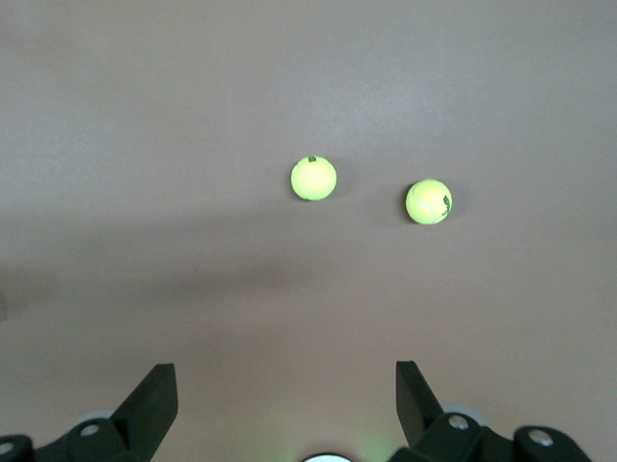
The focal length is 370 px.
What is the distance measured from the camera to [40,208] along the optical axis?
61.3 centimetres

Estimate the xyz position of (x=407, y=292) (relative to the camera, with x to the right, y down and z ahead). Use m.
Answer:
(0.164, 0.102, 0.636)

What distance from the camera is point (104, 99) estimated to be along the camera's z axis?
57.6 centimetres

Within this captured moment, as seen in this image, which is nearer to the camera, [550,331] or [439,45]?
[439,45]

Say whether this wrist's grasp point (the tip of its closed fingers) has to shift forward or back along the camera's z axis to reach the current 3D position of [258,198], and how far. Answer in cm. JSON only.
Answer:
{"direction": "forward", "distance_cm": 44.2}

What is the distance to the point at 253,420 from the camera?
0.691m

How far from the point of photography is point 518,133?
579mm

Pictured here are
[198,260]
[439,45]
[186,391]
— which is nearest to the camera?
[439,45]

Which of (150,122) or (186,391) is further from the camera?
(186,391)

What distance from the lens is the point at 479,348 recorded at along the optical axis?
655mm

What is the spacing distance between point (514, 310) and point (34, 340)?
85.0cm

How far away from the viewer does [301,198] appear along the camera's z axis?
1.983ft

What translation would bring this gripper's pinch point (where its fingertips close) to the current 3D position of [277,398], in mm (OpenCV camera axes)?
(-51, 246, 517)

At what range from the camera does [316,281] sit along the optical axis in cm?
63.3

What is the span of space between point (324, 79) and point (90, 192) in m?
0.419

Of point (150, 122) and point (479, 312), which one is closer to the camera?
point (150, 122)

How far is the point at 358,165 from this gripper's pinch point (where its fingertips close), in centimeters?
46.8

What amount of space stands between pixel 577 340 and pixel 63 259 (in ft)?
2.966

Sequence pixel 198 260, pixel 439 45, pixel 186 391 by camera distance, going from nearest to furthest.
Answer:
pixel 439 45 < pixel 198 260 < pixel 186 391

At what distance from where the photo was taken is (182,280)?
63.6 cm

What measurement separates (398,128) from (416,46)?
121 millimetres

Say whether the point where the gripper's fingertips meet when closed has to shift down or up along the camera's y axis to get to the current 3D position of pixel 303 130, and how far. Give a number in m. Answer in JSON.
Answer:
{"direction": "up", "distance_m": 0.219}

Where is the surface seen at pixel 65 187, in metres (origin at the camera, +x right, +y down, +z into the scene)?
(-0.402, -0.074, 0.605)

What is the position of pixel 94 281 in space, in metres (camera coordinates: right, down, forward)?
(-0.372, 0.085, 0.639)

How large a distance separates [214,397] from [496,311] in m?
0.527

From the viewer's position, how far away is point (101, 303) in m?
0.647

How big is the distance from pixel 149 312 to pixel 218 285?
13.3 centimetres
